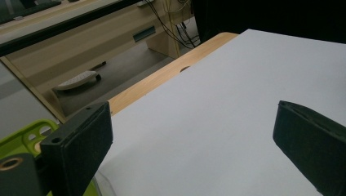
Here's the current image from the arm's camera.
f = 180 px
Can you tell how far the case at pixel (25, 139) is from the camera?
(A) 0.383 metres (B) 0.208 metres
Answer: (B) 0.208 metres
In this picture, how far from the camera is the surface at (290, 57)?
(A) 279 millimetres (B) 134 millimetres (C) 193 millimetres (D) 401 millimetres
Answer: (D) 401 millimetres
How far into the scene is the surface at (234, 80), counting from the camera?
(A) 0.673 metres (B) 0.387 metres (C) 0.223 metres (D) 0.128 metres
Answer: (B) 0.387 metres
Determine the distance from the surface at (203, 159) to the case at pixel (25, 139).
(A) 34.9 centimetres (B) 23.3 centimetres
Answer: (B) 23.3 centimetres
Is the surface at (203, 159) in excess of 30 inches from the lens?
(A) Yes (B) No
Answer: (B) No
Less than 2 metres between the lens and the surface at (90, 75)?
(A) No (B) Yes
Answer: (B) Yes
